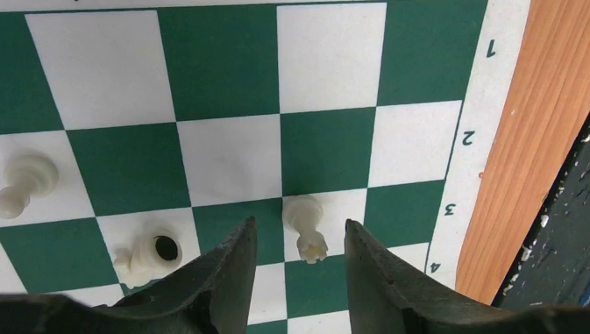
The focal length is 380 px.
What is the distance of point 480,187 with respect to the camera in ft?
0.580

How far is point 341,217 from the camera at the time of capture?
0.557ft

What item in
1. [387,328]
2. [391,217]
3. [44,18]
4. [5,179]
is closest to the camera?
[387,328]

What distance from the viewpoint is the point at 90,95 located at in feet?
0.418

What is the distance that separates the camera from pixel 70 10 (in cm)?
11.5

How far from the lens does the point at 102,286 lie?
6.56 inches

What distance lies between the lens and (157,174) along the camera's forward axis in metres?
0.145

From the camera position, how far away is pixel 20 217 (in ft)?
0.474

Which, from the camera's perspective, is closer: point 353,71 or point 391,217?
point 353,71

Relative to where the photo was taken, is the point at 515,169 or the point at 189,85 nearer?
the point at 189,85

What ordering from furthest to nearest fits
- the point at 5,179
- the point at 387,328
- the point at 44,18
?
the point at 5,179 → the point at 44,18 → the point at 387,328

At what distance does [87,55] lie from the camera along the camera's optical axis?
0.121 metres

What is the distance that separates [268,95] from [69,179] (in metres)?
0.079

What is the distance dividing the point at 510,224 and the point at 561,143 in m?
0.048

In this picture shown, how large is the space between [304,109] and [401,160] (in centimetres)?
4.9

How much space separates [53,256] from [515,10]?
203 mm

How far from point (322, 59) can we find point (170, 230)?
3.64 inches

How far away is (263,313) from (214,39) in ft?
0.441

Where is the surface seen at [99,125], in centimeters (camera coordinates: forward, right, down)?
(13.3, -6.8, -1.4)

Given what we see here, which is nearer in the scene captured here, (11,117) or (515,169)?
(11,117)

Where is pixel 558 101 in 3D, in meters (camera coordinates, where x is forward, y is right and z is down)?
(0.160, 0.113, -0.028)

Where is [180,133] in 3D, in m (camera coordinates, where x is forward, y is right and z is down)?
(0.139, -0.042, -0.012)

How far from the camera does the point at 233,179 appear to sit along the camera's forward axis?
15.1cm
